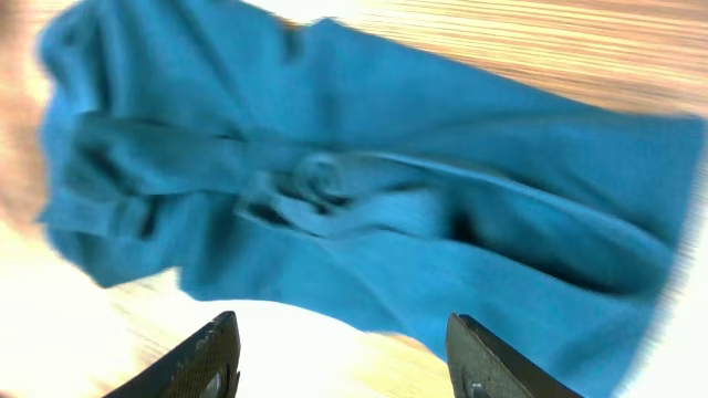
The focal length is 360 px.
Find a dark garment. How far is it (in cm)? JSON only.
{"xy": [360, 182], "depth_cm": 20.3}
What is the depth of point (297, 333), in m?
0.284
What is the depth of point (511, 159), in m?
0.205
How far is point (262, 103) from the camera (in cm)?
25.3
